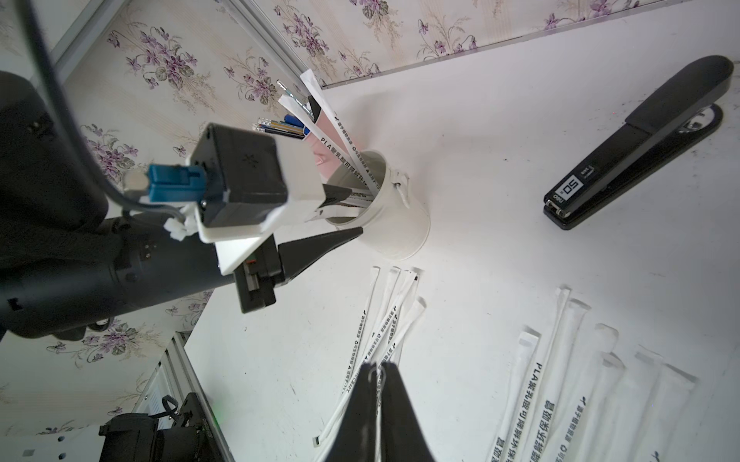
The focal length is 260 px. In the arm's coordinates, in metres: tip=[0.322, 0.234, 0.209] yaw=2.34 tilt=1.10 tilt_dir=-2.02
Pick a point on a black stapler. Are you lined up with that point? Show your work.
Black stapler: at (676, 118)
Going straight down, the gripper lands at: (496, 387)
Offset right in the picture ≈ 0.179 m
Offset up in the picture ≈ 0.169 m
Picture right, in the arm's axes = (cos(yaw), sin(yaw)) = (cos(2.34), sin(2.34)) = (-0.696, 0.718)
Picture up, in the arm's axes = (-sin(yaw), cos(yaw)) = (-0.718, -0.696)
Move = offset right * picture right + offset up * picture up = 0.179 * (-0.696, 0.718) + 0.169 * (-0.718, -0.696) = (-0.246, 0.011) m
Goal = tip + move = (0.322, 0.234) + (-0.246, 0.011) = (0.076, 0.245) m
Length of the move = sqrt((-0.246)^2 + 0.011^2) = 0.246 m
Lined up (within 0.02 m)? 0.246 >= 0.02, so no
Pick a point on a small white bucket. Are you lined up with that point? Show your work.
Small white bucket: at (394, 222)
Going straight down, the gripper lands at: (496, 387)
Offset right in the picture ≈ -0.062 m
Offset up in the picture ≈ 0.150 m
Picture right, in the arm's axes = (cos(yaw), sin(yaw)) = (cos(2.34), sin(2.34)) = (-0.696, 0.718)
Picture up, in the arm's axes = (-sin(yaw), cos(yaw)) = (-0.718, -0.696)
Move = offset right * picture right + offset up * picture up = -0.062 * (-0.696, 0.718) + 0.150 * (-0.718, -0.696) = (-0.065, -0.149) m
Goal = tip + move = (0.322, 0.234) + (-0.065, -0.149) = (0.257, 0.085) m
Length of the move = sqrt((-0.065)^2 + (-0.149)^2) = 0.163 m
Lined up (within 0.02 m)? 0.163 >= 0.02, so no
